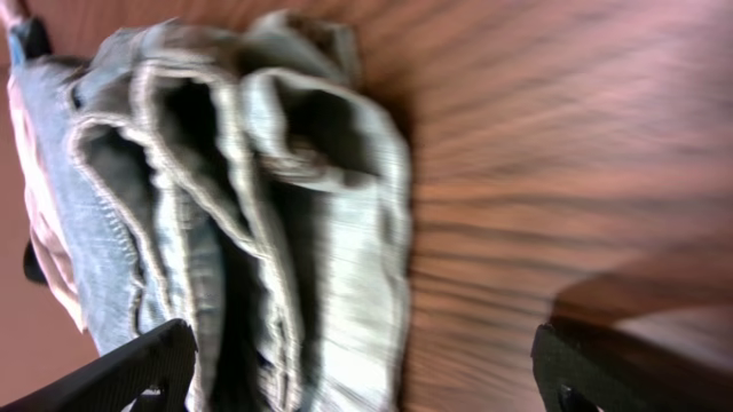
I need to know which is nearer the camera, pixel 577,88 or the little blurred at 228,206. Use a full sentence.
For pixel 577,88 versus the little blurred at 228,206, closer to the camera is pixel 577,88.

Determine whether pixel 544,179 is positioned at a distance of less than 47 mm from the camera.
no

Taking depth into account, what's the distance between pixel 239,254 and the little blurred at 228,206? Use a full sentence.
The Euclidean distance from pixel 239,254 to the little blurred at 228,206 measures 33 mm.

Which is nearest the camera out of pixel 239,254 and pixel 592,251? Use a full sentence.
From the camera's viewpoint, the closer of pixel 239,254 and pixel 592,251 is pixel 592,251.

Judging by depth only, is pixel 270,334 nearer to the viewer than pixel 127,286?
yes

